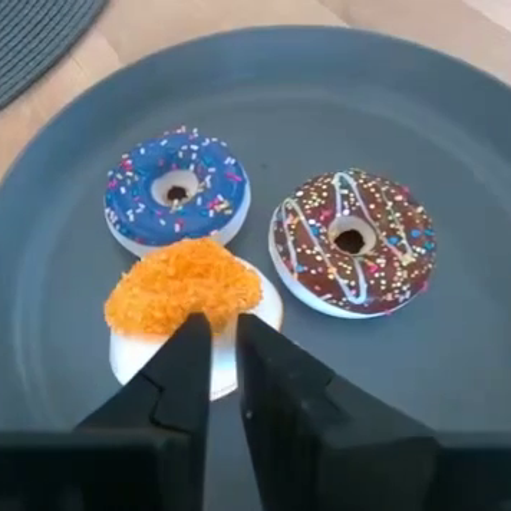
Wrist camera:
### Suppose the planner flips the frame vertically. Which side, left or right, holds the mini donut at pixel 350,227?
Right.

### Say the grey plate at pixel 510,352 is blown rightward. Does it drift toward the edge or the middle of the image?
The edge.

